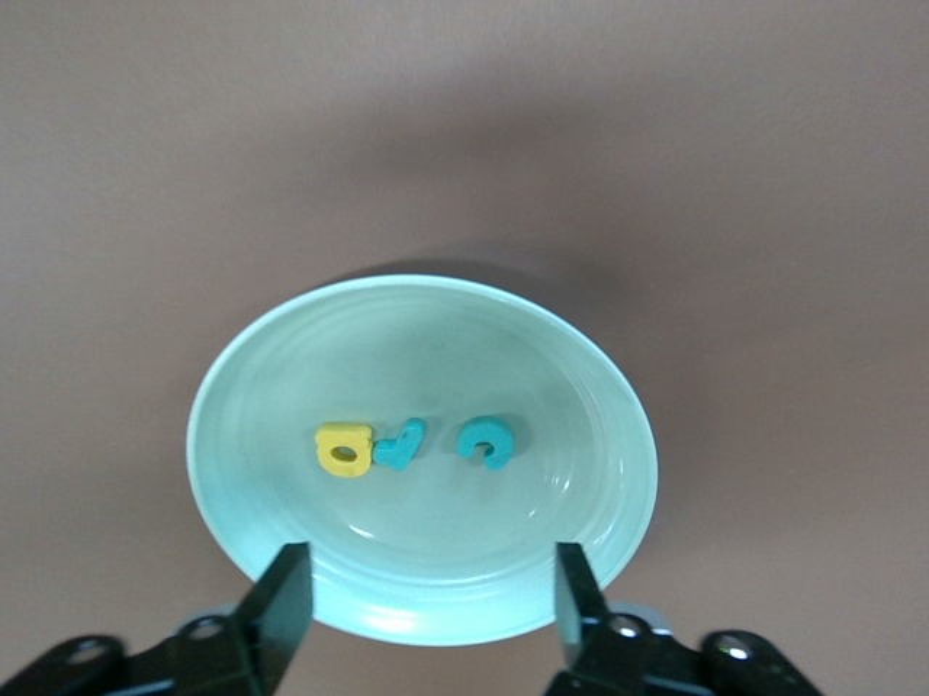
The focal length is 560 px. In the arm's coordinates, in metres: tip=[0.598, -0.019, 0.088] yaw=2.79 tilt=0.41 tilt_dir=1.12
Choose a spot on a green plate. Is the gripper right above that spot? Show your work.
Green plate: pixel (436, 348)
Going straight down, the gripper lands at: (452, 404)
Gap right in the picture: about -0.006 m
Gap up in the picture: about 0.027 m
Picture right, in the arm's axes = (cos(yaw), sin(yaw)) = (cos(2.79), sin(2.79)) = (-0.939, 0.344)
Picture up, in the arm's axes = (-sin(yaw), cos(yaw)) = (-0.344, -0.939)
Move = gap right * picture right + gap up * picture up = -0.006 * (-0.939, 0.344) + 0.027 * (-0.344, -0.939) = (-0.004, -0.027) m
Goal = tip + move = (0.598, -0.019) + (-0.004, -0.027) = (0.594, -0.046) m
Length of the move = sqrt((-0.004)^2 + (-0.027)^2) = 0.027 m
Lined up (within 0.02 m)? 0.027 >= 0.02, so no
